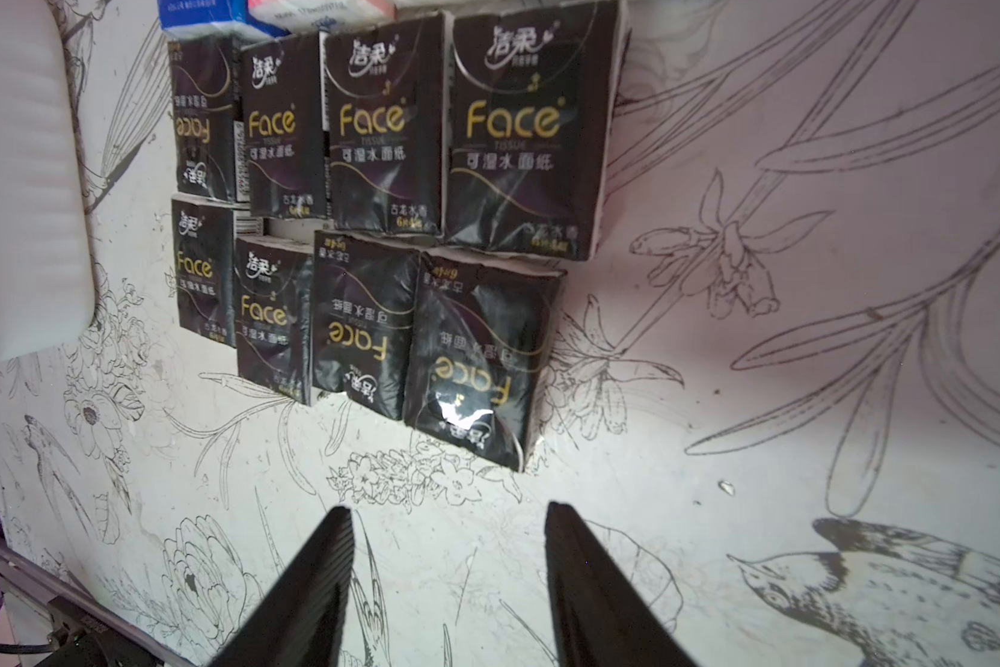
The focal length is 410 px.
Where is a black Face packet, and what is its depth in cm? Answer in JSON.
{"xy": [365, 269], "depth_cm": 14.6}
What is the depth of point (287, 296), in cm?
17.0
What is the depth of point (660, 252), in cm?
12.3
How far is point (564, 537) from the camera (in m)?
0.083
